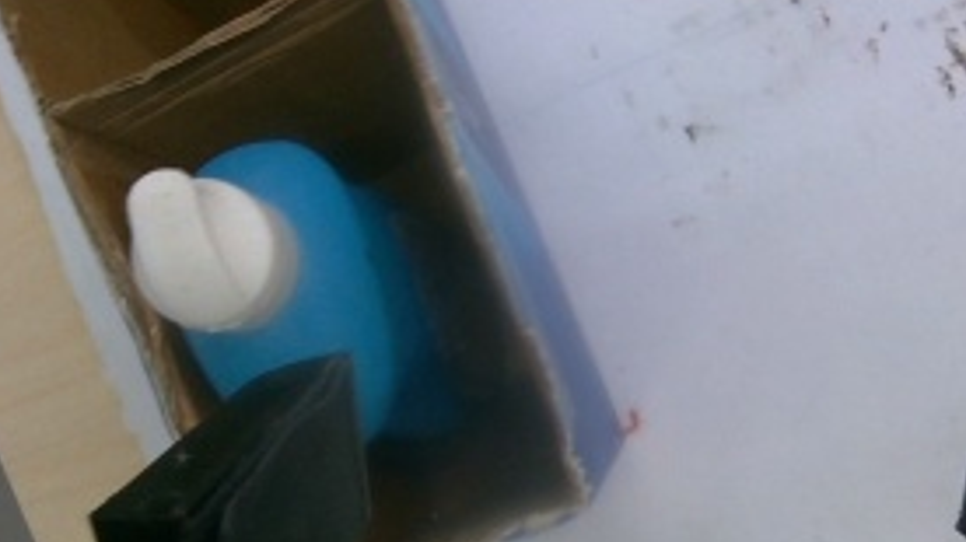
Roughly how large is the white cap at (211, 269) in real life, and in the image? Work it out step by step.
Actual span ≈ 3.2 cm
Opposite edges: (211, 180), (211, 330)
Apparent span = 330 - 180 = 150 px
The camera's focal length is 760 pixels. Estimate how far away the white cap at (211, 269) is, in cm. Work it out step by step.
Distance from the camera = focal length × actual span / apparent span = 760 × 3.2 / 150 = 16.2 cm
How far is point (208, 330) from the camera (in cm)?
17.2
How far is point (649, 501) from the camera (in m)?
0.352
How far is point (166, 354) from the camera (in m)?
0.189
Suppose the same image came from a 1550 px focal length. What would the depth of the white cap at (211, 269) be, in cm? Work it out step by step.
Distance from the camera = focal length × actual span / apparent span = 1550 × 3.2 / 150 = 33.1 cm
